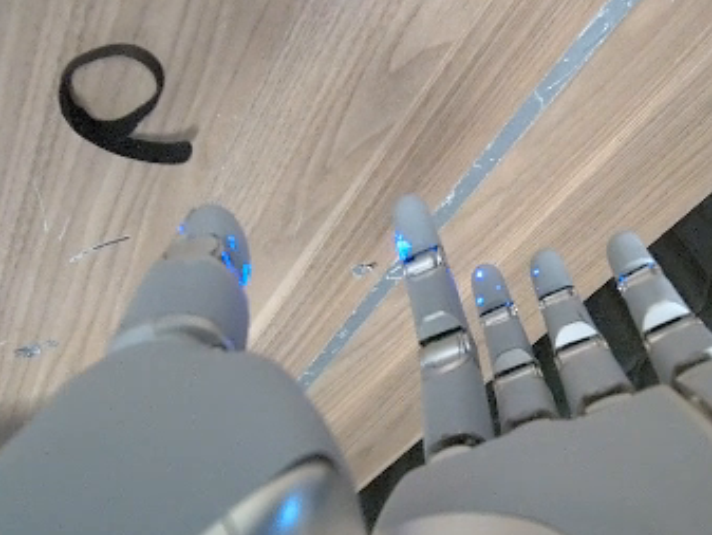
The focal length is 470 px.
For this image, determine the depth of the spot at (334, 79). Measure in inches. 11 inches or so.
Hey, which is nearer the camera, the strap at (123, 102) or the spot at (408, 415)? The strap at (123, 102) is closest.
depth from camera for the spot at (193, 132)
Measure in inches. Depth: 12 inches.
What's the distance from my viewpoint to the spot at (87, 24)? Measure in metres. Roughly 0.25 metres.
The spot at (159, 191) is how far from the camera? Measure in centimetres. About 31 centimetres from the camera.
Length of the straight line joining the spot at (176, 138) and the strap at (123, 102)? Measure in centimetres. 3 centimetres
